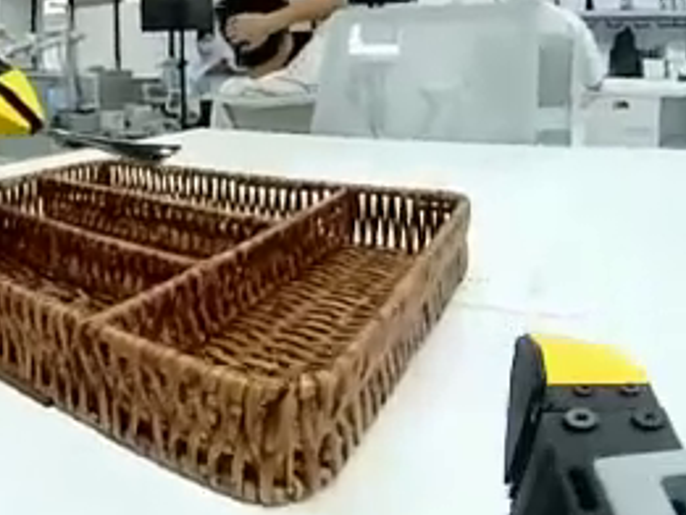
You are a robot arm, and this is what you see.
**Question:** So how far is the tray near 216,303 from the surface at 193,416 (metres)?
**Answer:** 0.100 metres

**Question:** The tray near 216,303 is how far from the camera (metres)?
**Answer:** 0.280 metres

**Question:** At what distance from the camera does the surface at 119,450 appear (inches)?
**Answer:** 8.0 inches

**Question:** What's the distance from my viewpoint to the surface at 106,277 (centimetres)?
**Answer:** 30.3 centimetres

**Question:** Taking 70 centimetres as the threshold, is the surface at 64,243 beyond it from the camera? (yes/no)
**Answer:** no

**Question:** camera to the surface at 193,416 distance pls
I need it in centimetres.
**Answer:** 18.6 centimetres

